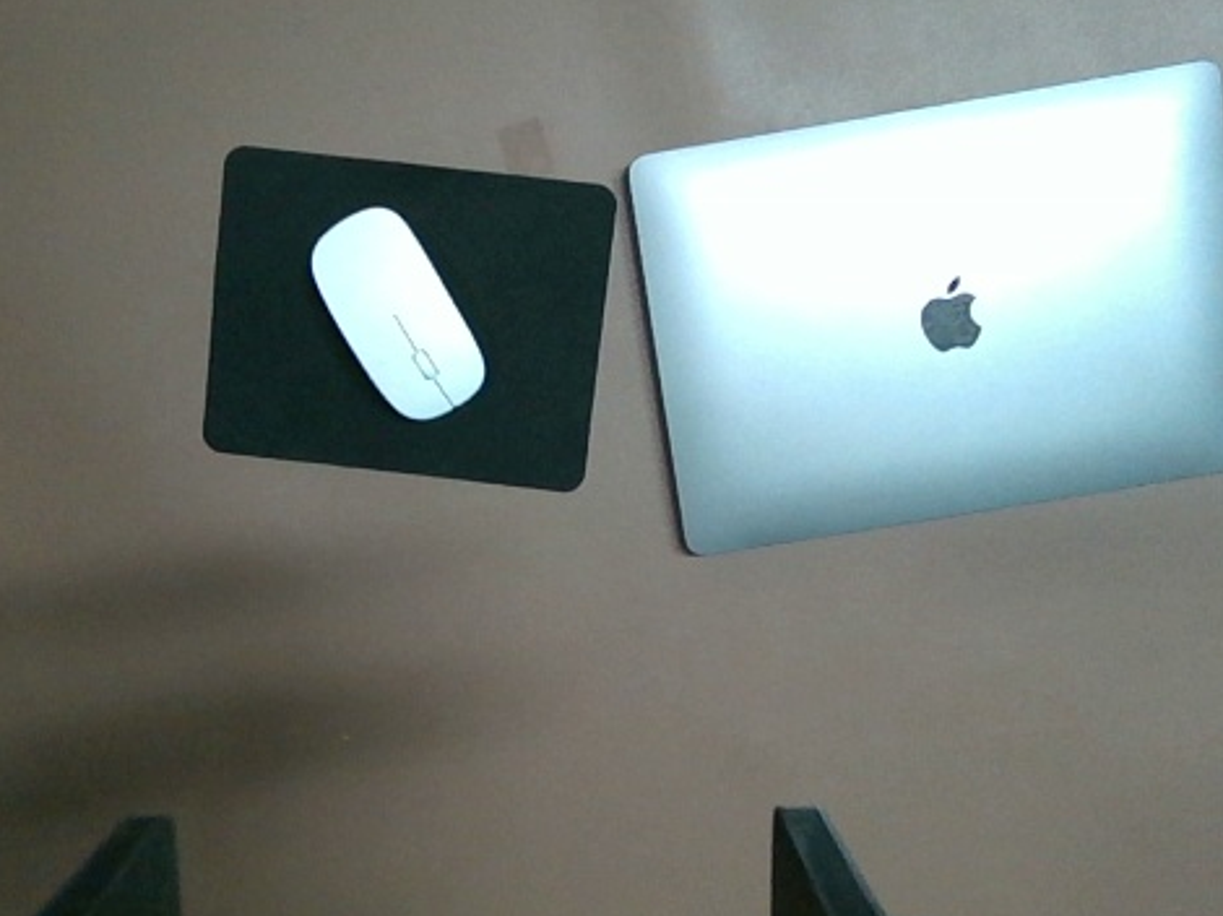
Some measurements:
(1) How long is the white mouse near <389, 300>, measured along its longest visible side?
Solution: Approx. 11.2 cm.
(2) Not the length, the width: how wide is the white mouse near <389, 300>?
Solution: Approx. 5.5 cm.
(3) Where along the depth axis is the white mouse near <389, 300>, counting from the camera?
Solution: Approx. 50.8 cm.
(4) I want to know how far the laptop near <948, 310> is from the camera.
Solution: Approx. 51.7 cm.
